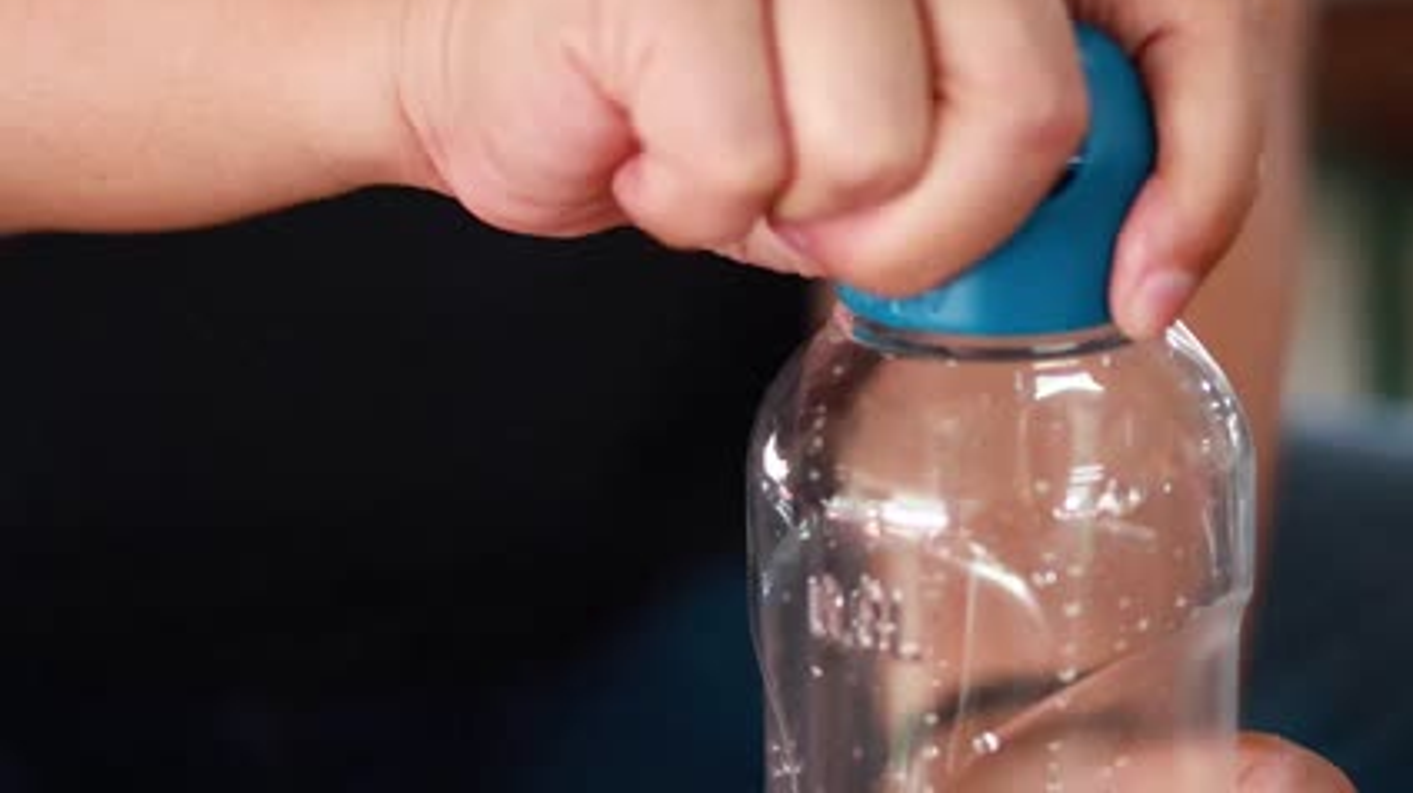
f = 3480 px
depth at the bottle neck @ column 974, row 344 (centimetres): 52.2
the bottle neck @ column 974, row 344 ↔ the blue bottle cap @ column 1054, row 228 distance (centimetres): 3.9
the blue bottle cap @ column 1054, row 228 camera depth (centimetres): 48.8
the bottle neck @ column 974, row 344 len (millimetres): 46
